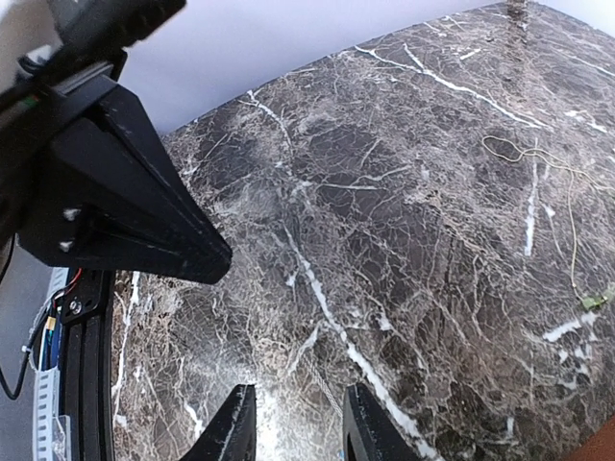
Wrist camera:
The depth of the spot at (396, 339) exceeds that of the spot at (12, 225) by 97 mm.
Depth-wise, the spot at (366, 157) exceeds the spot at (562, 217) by 94 mm.
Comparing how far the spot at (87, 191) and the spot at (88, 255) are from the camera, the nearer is the spot at (87, 191).
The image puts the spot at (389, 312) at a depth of 187 mm.
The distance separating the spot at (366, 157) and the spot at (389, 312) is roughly 136 mm.
